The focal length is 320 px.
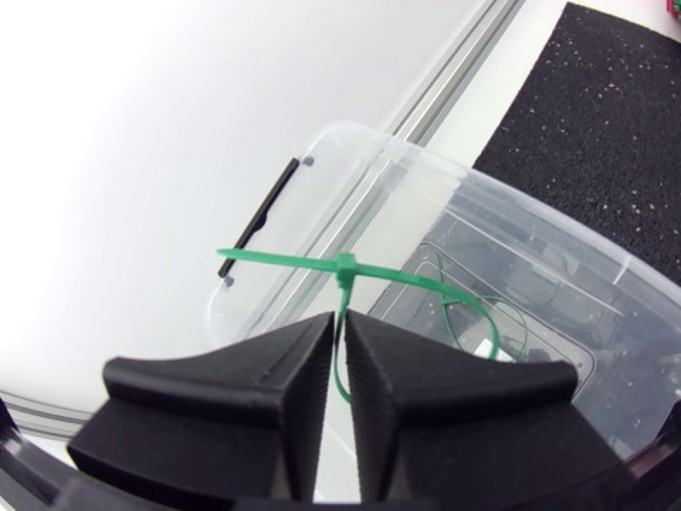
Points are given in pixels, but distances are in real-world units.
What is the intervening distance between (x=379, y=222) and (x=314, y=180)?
0.097m

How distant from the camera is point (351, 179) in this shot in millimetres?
403

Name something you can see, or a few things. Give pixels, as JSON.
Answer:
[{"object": "tie", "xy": [351, 270]}, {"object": "open bin", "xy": [607, 270]}]

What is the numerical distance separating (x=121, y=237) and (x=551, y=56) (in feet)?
1.866

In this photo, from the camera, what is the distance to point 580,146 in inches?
10.37

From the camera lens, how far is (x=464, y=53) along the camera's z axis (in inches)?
14.15

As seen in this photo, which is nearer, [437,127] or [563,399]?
[563,399]

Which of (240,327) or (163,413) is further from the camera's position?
(240,327)

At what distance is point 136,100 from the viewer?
0.702 ft

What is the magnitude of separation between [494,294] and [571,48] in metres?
0.357

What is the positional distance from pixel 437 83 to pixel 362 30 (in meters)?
0.129

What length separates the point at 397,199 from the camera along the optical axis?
39.9 cm

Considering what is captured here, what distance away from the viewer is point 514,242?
288 mm

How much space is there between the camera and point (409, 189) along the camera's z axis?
1.290 feet

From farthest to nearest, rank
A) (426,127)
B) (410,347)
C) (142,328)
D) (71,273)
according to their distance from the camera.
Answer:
(426,127), (142,328), (71,273), (410,347)

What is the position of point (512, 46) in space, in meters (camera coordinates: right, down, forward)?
(0.262, -0.309, 0.356)

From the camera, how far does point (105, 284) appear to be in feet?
0.930

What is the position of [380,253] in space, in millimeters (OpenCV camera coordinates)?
(49, -2, 388)
